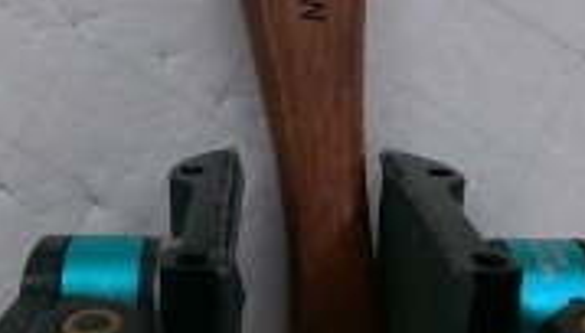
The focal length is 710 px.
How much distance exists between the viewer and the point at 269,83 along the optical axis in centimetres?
9.3

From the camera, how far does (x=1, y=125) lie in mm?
108

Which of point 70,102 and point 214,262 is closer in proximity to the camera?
point 214,262

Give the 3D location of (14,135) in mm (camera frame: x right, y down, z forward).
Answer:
(-43, -5, 108)

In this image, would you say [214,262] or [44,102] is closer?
[214,262]

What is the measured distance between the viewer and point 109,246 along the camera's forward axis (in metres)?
0.079

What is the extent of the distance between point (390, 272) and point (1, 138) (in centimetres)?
6.3

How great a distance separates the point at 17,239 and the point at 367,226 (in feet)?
0.176

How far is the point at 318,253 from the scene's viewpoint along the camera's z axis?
0.093 meters

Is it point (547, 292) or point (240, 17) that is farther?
point (240, 17)

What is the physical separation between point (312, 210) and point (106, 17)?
0.154 feet

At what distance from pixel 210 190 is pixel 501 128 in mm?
55

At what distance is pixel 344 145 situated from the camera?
0.094 meters

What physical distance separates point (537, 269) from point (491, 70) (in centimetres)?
4.8

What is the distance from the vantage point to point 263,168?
0.111m

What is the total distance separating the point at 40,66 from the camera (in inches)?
4.31

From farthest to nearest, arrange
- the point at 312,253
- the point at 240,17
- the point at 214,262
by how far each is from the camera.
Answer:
the point at 240,17, the point at 312,253, the point at 214,262

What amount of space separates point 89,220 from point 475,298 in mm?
63

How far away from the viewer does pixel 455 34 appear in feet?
0.381

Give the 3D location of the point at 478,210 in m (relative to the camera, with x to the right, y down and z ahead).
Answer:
(0.029, 0.007, 0.114)

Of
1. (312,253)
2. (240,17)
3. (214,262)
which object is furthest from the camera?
(240,17)

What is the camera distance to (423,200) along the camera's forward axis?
8.4 cm

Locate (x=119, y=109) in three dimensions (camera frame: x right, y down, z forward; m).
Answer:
(-0.027, -0.009, 0.110)
